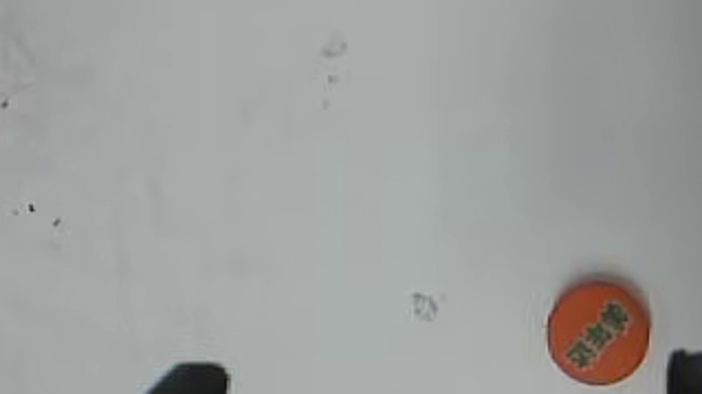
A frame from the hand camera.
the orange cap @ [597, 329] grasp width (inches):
1.1
